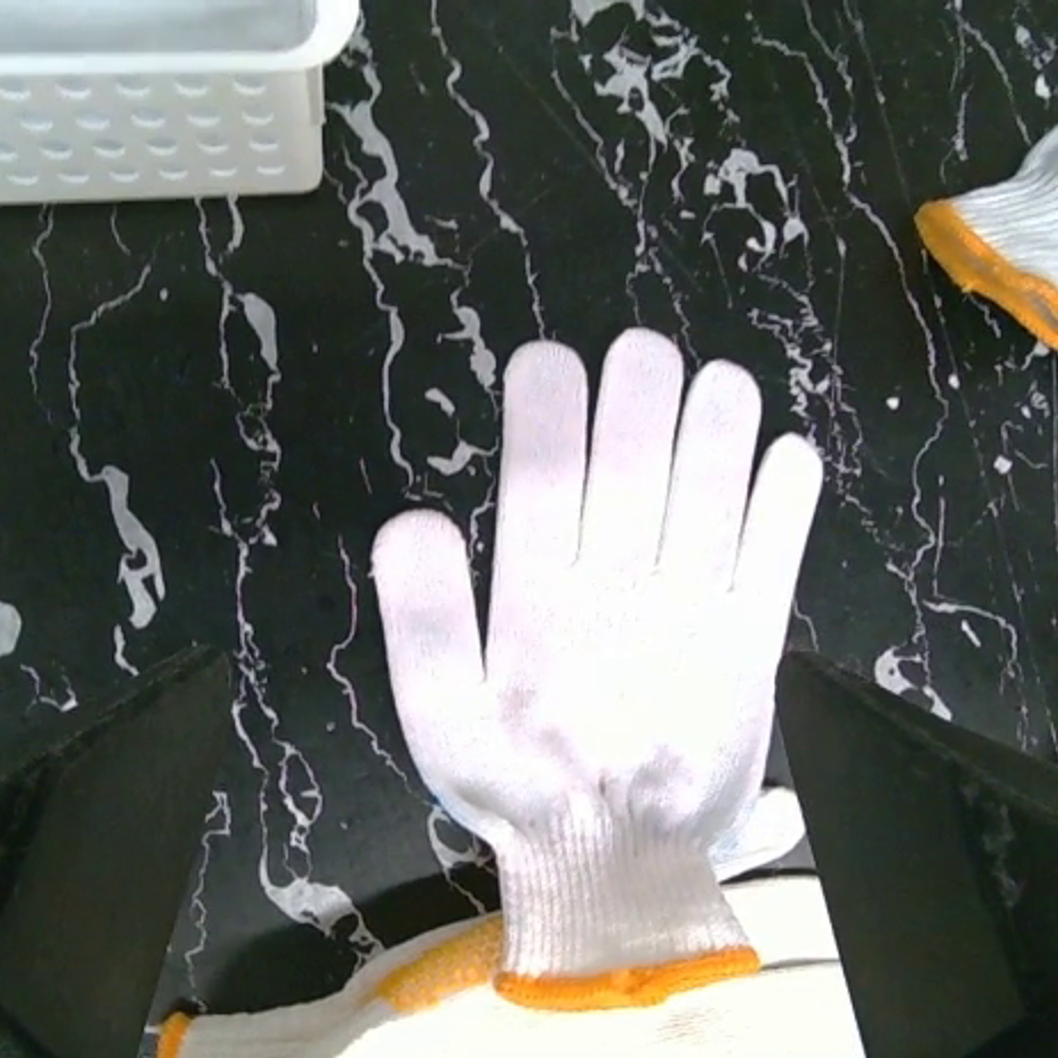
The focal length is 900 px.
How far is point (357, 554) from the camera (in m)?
0.297
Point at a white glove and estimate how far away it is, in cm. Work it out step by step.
Pixel: (615, 615)
Edges: (521, 977), (627, 332)
Apparent span = sqrt((627 - 521)^2 + (977 - 332)^2) = 654 px
Real span: about 20.9 cm
Depth = focal length * real span / apparent span = 900 * 20.9 / 654 = 28.8 cm
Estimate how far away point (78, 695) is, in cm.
28.2
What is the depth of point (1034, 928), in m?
0.077
